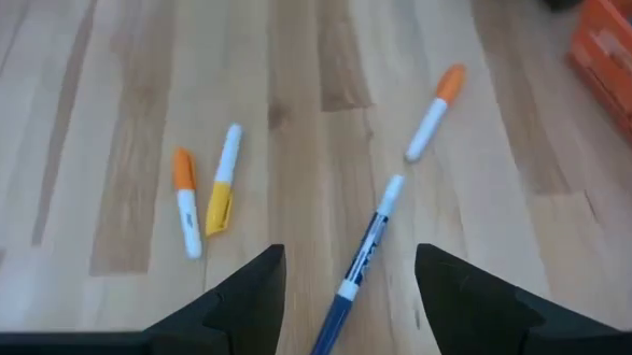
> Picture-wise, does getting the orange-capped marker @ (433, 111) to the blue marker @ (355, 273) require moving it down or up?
down
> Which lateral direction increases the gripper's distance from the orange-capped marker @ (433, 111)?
left
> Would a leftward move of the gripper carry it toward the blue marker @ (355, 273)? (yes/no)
no
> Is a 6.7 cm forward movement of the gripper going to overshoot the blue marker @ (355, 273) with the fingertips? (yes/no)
no
